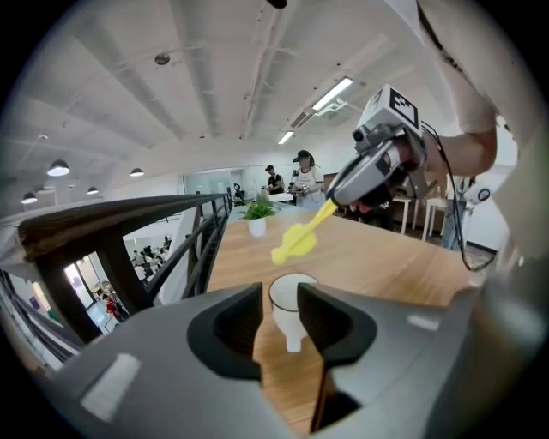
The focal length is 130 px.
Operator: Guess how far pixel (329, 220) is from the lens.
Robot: approximately 89 cm
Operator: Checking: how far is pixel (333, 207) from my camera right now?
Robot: approximately 15 cm
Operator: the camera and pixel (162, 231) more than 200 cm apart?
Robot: yes
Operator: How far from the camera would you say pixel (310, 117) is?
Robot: approximately 284 cm
